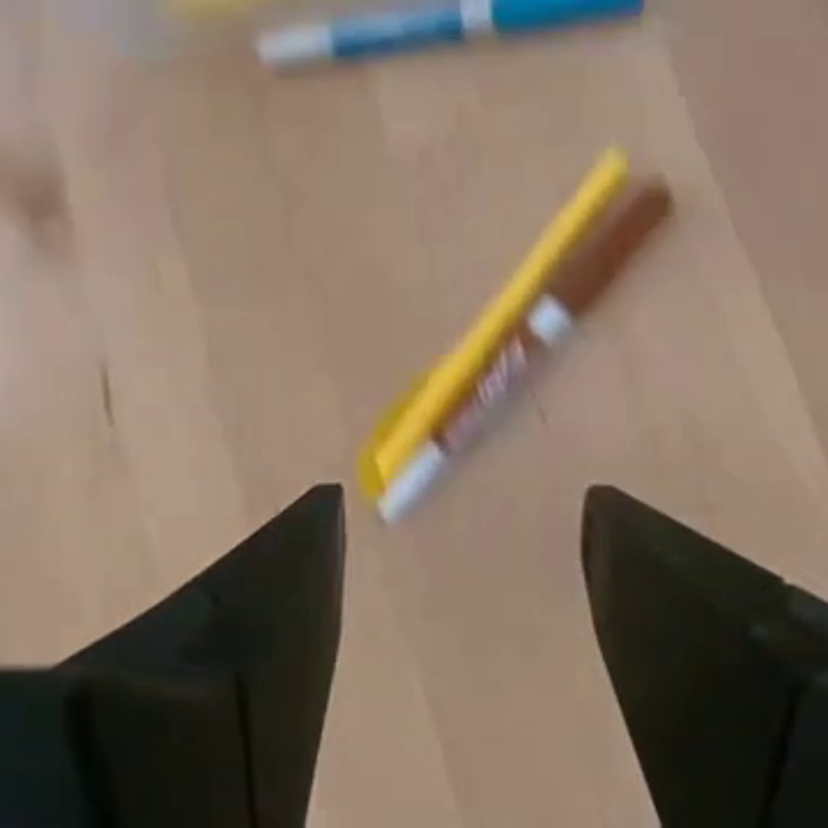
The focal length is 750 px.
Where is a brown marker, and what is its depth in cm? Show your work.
Pixel: (587, 274)
Edge pixels: (380, 508), (665, 186)
Size in the image = √((665 - 380)² + (508 - 186)²) = 430 px
True size ≈ 13.7 cm
Depth = focal length × true size / size in the image = 750 × 13.7 / 430 = 23.9 cm
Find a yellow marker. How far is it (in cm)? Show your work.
Pixel: (403, 428)
Edge pixels: (360, 482), (627, 162)
Size in the image = √((627 - 360)² + (482 - 162)²) = 417 px
True size ≈ 13.6 cm
Depth = focal length × true size / size in the image = 750 × 13.6 / 417 = 24.5 cm
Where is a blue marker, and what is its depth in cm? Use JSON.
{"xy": [369, 35], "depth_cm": 26.4}
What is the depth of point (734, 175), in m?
0.23
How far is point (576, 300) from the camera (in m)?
0.23
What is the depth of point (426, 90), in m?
0.26
